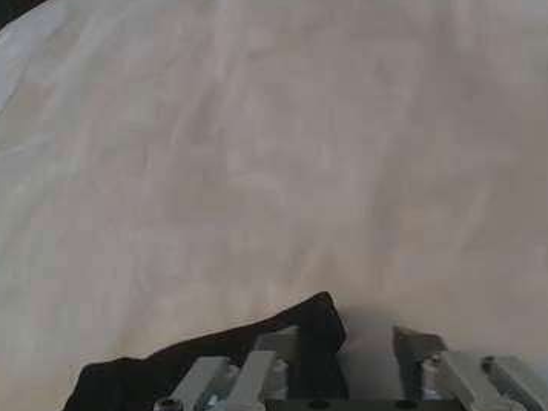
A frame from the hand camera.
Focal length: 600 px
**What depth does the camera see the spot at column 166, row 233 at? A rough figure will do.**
43 cm.

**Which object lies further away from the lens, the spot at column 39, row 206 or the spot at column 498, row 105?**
The spot at column 39, row 206.

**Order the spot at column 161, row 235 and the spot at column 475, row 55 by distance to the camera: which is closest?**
The spot at column 475, row 55.

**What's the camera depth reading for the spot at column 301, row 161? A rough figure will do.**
40 cm.

